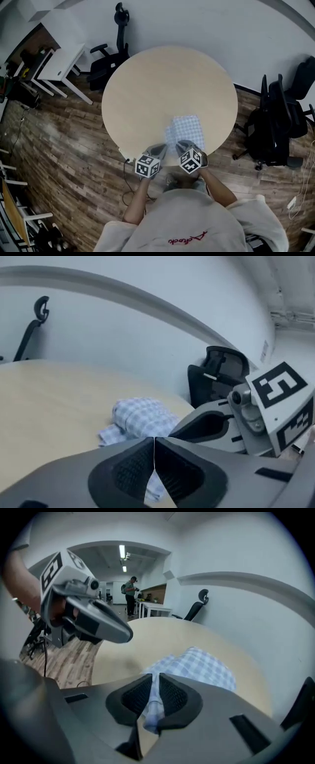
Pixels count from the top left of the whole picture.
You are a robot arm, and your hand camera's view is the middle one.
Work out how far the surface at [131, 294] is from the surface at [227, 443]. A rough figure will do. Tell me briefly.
My estimate is 4 ft.
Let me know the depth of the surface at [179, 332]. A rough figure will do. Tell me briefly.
Approximately 4 ft.
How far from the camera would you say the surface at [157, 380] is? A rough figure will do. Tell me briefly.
The depth is 5 ft.
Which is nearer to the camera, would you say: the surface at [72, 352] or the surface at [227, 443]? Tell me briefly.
It looks like the surface at [227, 443] is nearer.
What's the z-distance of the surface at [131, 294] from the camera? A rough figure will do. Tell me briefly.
3 ft from the camera.
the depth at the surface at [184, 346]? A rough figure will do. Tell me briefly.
Its depth is about 5 ft.
